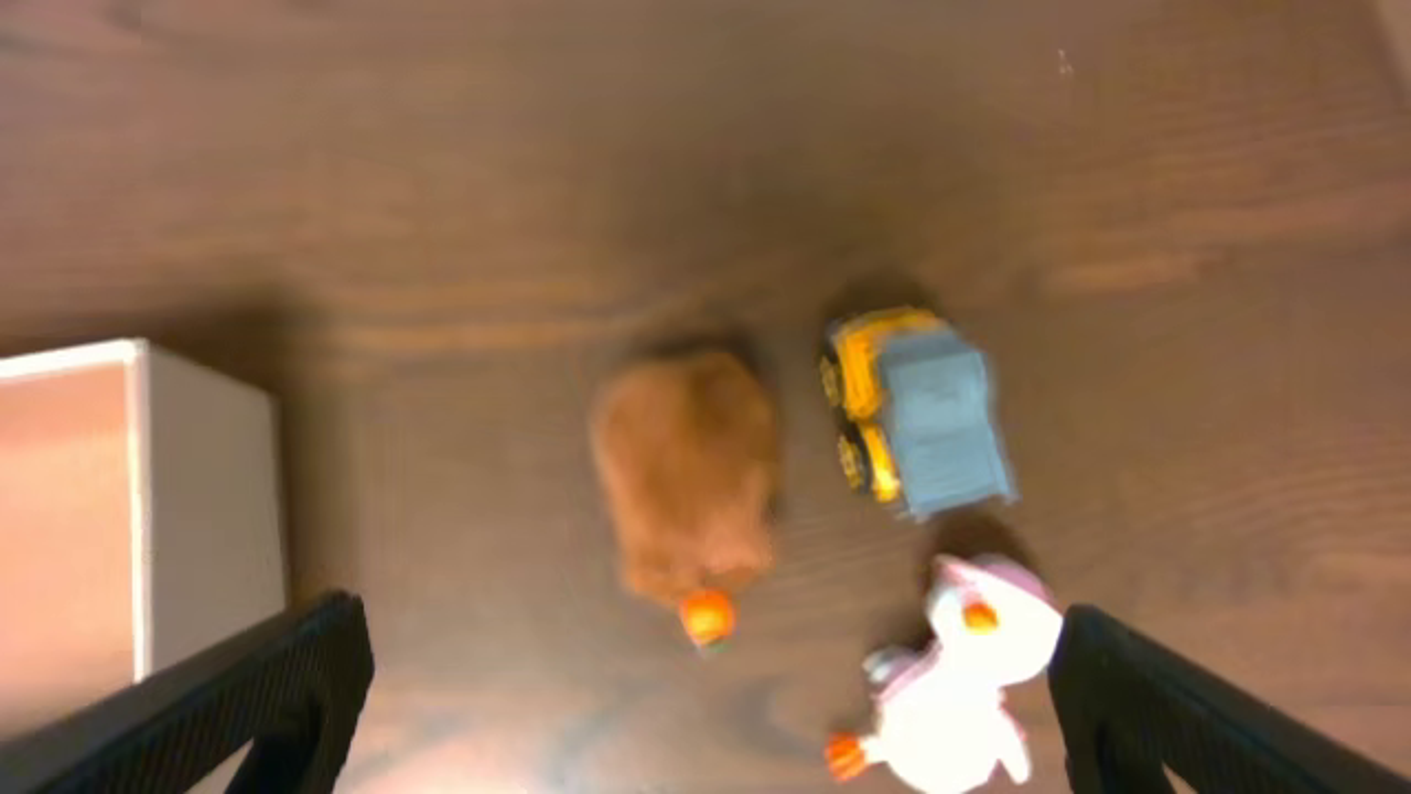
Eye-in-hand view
Q: What's the depth of the white duck toy near (949, 731) in this frame, in centimeters? No need to be exact. Leave out the unit.
A: 31
Q: What's the real length of the brown plush toy near (684, 417), longest dimension, in centimeters? No need to be exact. Leave out the unit.
A: 12
Q: Jaw opening for the brown plush toy near (684, 417), in centimeters? No need to be exact. Leave out the unit.
A: 7
